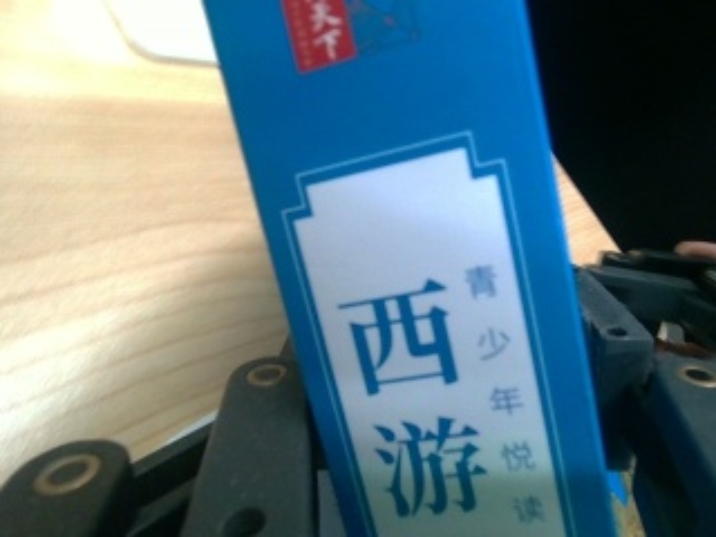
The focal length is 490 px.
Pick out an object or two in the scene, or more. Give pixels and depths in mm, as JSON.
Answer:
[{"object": "book", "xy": [419, 278], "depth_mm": 57}]

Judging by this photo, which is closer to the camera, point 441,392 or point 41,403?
point 441,392

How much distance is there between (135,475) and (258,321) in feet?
0.375

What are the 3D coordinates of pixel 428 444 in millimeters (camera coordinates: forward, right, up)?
(62, 9, -23)

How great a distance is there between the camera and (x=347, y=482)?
66mm

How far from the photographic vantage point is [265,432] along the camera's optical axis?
65 millimetres

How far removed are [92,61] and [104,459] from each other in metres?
0.184

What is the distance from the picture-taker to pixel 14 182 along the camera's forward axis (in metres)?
0.158

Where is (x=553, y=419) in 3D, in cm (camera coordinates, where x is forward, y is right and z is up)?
(5.7, 2.4, -1.8)

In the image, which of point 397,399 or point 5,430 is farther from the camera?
point 5,430

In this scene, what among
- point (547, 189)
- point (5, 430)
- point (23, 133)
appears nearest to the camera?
point (547, 189)

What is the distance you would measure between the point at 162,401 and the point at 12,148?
3.68 inches

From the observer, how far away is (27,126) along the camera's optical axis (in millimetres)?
169

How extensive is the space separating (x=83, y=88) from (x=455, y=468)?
0.638 ft

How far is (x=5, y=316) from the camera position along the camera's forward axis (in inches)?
5.44

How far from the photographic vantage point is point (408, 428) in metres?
0.062

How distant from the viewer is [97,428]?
13.6cm

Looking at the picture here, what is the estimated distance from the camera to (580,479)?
0.190 ft
